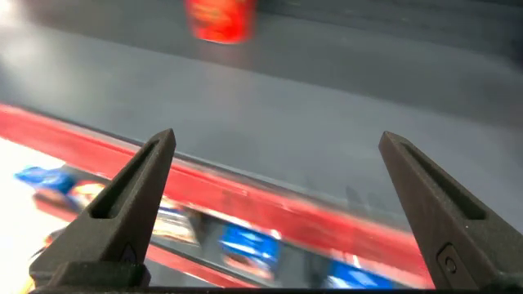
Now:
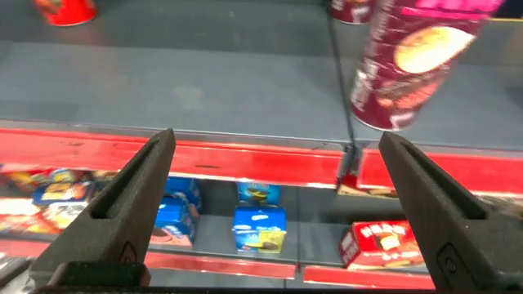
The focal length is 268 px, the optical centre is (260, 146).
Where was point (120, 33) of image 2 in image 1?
[243, 54]
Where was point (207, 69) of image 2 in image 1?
[344, 116]
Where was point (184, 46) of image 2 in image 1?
[314, 82]
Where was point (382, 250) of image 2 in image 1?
out of view
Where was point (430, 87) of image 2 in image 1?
out of view
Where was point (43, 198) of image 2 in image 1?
hidden
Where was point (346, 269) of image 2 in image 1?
out of view
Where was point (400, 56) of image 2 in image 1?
out of view
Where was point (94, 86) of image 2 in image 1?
[223, 116]
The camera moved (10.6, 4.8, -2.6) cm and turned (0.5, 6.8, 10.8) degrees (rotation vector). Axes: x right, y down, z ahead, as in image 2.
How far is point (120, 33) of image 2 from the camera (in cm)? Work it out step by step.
Same point in image 1: (243, 54)
Lens distortion: small
Corrected for the turn = (243, 54) rotated by (-0.5, -6.8, -10.8) degrees = (194, 63)
Shift in x = 194 - 120 = 74 px
Pixels from centre = 194 - 260 = -66 px
Depth = (focal length * move right - pixels from centre * move ahead) / shift = (268 * 10.6 - (-66) * (-2.6)) / 74 = (2840.8 - 171.6) / 74 = 2669.2 / 74 = 36.1 cm
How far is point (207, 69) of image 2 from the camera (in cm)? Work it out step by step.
Same point in image 1: (344, 116)
Lens distortion: small
Corrected for the turn = (344, 116) rotated by (-0.5, -6.8, -10.8) degrees = (304, 107)
Shift in x = 304 - 207 = 97 px
Pixels from centre = 304 - 260 = 44 px
Depth = (focal length * move right - pixels from centre * move ahead) / shift = (268 * 10.6 - 44 * (-2.6)) / 97 = (2840.8 - (-114.4)) / 97 = 2955.2 / 97 = 30.5 cm
